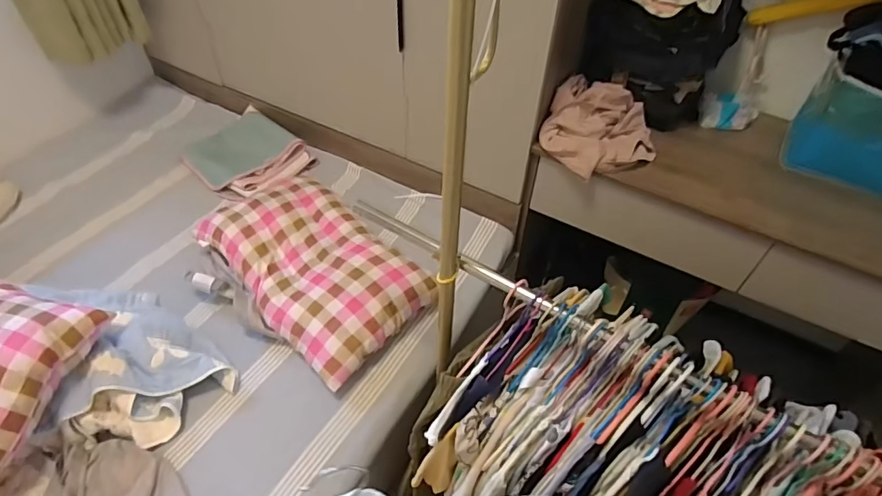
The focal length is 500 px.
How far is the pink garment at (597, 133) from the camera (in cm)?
120.0
